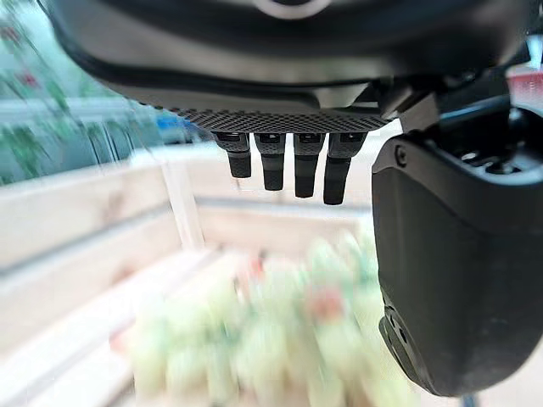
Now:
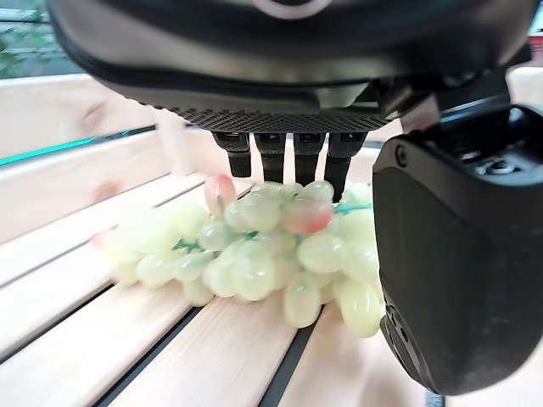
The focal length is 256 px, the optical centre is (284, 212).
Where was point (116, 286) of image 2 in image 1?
[138, 385]
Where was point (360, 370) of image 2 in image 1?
out of view
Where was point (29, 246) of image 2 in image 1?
[48, 342]
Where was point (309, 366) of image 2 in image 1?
out of view
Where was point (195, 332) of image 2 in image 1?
out of view
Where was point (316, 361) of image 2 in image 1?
out of view
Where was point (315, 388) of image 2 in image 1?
out of view
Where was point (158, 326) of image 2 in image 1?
out of view
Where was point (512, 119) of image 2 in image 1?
on the gripper
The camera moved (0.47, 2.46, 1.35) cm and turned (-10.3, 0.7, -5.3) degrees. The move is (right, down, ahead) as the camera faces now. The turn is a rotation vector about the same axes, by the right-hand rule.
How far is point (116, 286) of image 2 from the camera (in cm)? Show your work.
Match in image 1: (138, 385)
Lens distortion: small
Without the rotation = (138, 385) rotated by (10.3, -0.7, 5.3) degrees = (135, 313)
Disparity in y = 313 - 286 = 27 px
Pixels from centre = 313 - 212 = 101 px
Depth = (focal length · move down - pixels from centre · move ahead) / disparity = (256 · 2.46 - 101 · 1.35) / 27 = (629.76 - 136.35) / 27 = 493.41 / 27 = 18.3 cm
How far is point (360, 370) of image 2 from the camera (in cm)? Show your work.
Match in image 1: out of view, so can't triangulate
Estimated depth ≈ 12.1 cm
